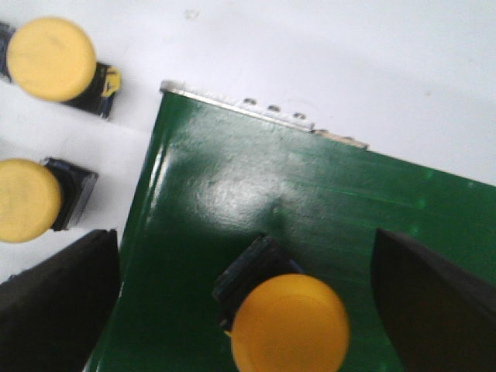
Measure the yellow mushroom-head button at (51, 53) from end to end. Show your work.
Real size ≈ 3.8 cm
Opposite edges: (51, 17), (51, 100)
Apparent size = 100 - 17 = 83 px
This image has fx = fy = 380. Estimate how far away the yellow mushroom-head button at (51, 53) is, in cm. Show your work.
Distance = focal length · real size / apparent size = 380 · 3.8 / 83 = 17.4 cm
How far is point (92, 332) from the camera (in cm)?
8.7
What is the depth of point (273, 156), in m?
0.197
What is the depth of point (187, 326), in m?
0.190
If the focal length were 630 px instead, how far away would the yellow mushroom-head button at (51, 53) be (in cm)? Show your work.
Distance = focal length · real size / apparent size = 630 · 3.8 / 83 = 28.8 cm
